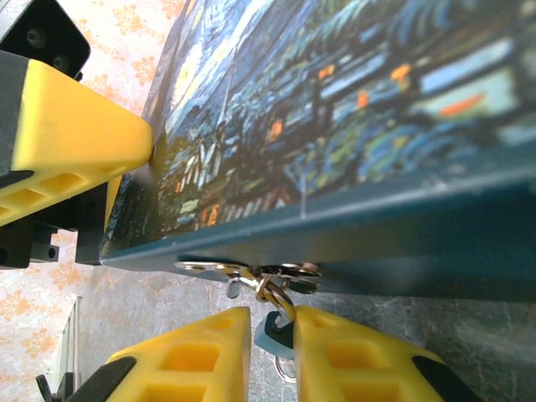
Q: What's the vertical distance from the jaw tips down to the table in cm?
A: 3.6 cm
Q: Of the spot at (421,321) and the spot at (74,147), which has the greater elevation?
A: the spot at (74,147)
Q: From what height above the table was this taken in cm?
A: 9.7 cm
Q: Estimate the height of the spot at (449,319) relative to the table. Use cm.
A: 0.0 cm
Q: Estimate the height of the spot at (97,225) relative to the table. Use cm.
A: 7.0 cm
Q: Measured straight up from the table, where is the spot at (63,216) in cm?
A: 8.6 cm
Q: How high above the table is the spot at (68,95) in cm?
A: 9.9 cm
